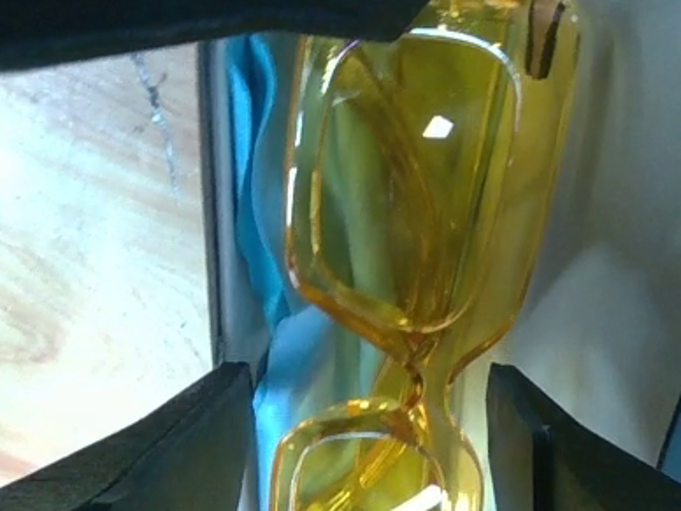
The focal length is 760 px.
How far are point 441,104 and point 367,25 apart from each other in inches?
1.24

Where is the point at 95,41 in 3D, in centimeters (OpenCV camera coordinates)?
(-2.2, -1.9, 7.1)

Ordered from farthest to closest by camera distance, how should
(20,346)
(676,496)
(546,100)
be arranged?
1. (20,346)
2. (546,100)
3. (676,496)

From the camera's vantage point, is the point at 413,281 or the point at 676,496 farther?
the point at 413,281

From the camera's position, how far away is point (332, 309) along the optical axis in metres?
0.137

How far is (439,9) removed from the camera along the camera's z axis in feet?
0.400

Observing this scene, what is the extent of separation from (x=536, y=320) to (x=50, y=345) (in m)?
0.116

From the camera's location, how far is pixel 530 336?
147 mm

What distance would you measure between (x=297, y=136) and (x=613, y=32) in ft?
0.187

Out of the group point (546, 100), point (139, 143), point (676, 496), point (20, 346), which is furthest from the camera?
point (20, 346)

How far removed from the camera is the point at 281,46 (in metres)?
0.128

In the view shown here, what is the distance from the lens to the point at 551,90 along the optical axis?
0.127 meters

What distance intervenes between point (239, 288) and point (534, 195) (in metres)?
0.058

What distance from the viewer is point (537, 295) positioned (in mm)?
146

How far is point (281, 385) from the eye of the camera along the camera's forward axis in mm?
149

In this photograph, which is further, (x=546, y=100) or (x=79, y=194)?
(x=79, y=194)

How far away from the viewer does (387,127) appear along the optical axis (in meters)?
0.128

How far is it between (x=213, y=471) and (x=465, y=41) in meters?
0.080

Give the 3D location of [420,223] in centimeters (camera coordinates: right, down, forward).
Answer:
(1.4, -0.5, 13.2)

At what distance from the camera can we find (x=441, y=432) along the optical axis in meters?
0.143

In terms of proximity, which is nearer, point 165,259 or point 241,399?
point 241,399

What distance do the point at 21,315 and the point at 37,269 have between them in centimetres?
1.4

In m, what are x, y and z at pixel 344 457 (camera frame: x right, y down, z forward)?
(0.001, 0.039, 0.145)
